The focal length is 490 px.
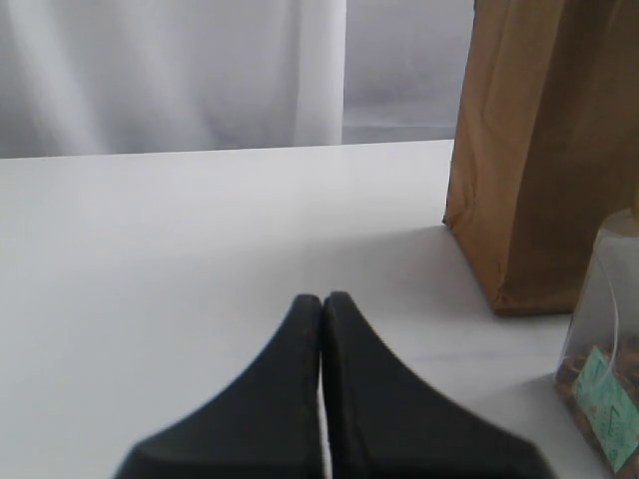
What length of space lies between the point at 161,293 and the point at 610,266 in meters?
0.325

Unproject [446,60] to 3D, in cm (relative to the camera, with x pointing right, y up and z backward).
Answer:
(18.0, 21.9, -68.8)

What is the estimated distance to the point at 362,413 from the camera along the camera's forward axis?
0.218 feet

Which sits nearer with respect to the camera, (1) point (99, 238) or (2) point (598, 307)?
(2) point (598, 307)

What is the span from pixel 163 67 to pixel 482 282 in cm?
49.0

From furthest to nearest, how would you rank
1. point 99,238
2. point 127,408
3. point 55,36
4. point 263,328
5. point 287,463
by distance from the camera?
point 55,36, point 99,238, point 263,328, point 127,408, point 287,463

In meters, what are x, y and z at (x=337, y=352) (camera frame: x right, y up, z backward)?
(0.004, -0.025, -0.089)

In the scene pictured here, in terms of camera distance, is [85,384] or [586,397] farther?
[85,384]

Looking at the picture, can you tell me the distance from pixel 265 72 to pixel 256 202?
22.1 cm

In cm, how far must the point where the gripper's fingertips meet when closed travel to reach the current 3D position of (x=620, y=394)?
20.9

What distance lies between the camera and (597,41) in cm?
26.6

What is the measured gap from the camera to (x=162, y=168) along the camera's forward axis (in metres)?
0.611

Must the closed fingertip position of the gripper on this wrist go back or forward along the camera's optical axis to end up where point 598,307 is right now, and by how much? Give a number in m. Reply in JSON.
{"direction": "forward", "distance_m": 0.148}

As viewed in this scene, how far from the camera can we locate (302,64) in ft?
2.148

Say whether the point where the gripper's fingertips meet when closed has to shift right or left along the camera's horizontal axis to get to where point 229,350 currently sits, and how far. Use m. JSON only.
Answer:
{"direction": "left", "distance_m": 0.066}

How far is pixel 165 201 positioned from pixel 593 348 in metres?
0.428

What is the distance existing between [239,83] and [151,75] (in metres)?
0.114

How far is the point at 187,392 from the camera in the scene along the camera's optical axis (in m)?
0.329

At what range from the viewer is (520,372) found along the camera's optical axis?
0.334 meters

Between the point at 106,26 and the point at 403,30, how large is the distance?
1.249 ft

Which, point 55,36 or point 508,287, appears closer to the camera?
point 508,287

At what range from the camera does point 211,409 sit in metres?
0.067

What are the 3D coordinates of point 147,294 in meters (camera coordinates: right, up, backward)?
(-0.142, -0.065, -0.412)

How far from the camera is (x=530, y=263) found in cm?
34.5

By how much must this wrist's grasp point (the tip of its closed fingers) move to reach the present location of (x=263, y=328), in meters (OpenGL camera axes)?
(-0.043, -0.053, -0.255)

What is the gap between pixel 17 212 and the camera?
53.7 centimetres

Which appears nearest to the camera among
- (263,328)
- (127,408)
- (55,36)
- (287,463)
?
(287,463)
